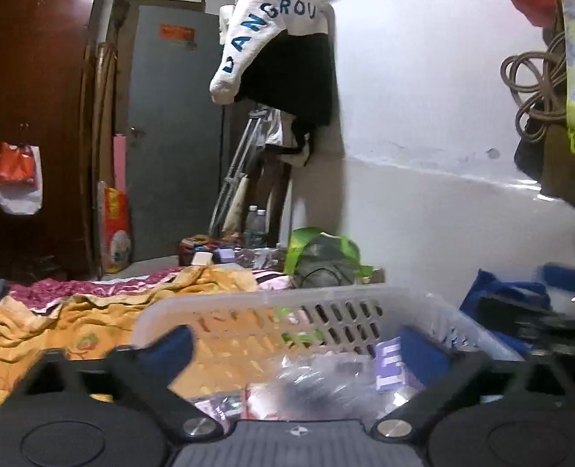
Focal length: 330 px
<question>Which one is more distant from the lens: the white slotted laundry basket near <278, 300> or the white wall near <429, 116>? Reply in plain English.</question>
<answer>The white wall is the more distant one.</answer>
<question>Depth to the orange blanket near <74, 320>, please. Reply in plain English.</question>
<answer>The camera is 81.1 centimeters from the orange blanket near <74, 320>.</answer>
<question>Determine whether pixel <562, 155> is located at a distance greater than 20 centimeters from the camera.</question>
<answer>yep</answer>
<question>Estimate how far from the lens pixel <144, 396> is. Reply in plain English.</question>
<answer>6.8 centimeters from the camera.</answer>
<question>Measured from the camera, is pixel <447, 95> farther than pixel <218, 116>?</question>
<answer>nope</answer>
